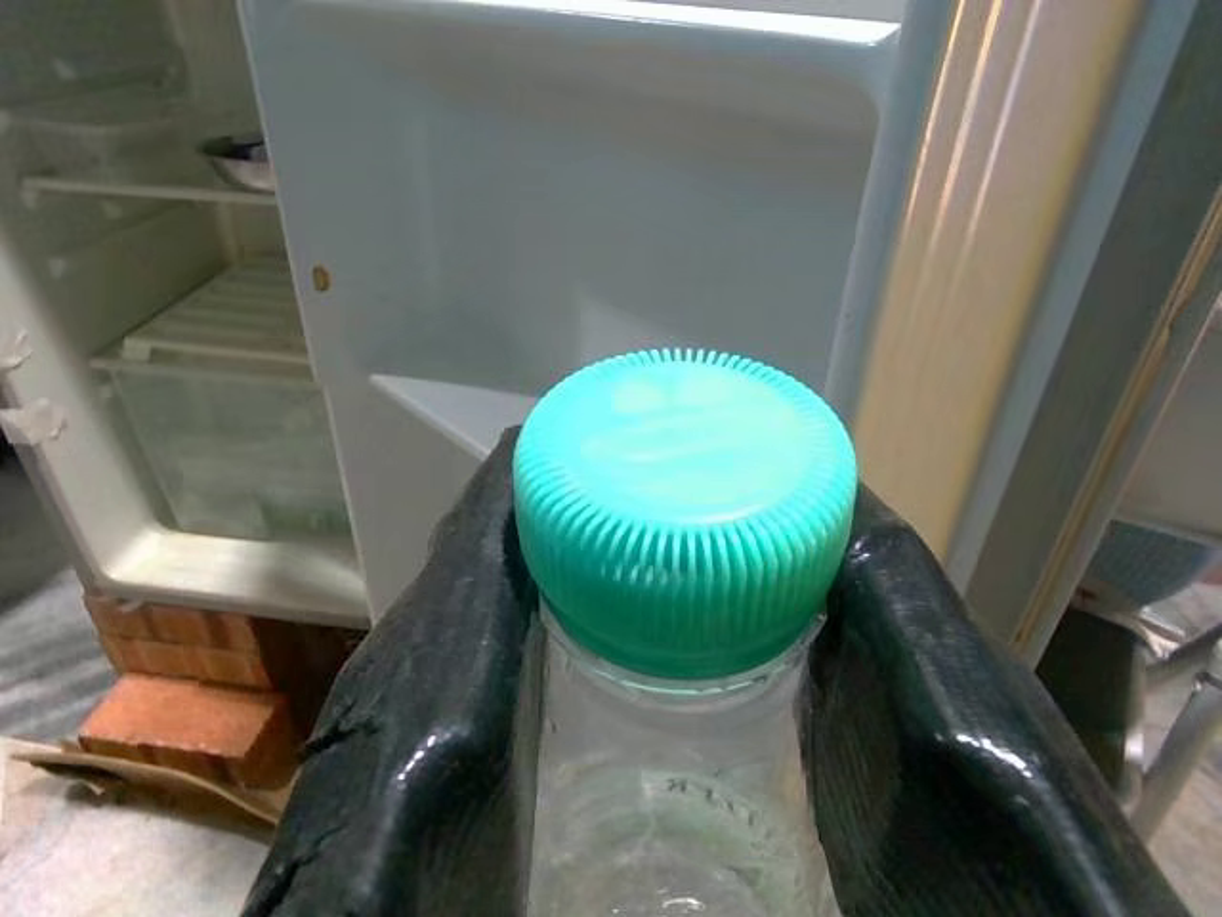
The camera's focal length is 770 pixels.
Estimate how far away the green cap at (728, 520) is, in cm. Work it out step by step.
True span ≈ 3.0 cm
Edges: (513, 485), (845, 540)
Apparent span = √((845 − 513)² + (540 − 485)²) = 337 px
Depth = focal length × true span ÷ apparent span = 770 × 3.0 ÷ 337 = 6.9 cm
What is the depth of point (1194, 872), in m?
0.880
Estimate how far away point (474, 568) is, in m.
0.068
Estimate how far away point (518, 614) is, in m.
0.065
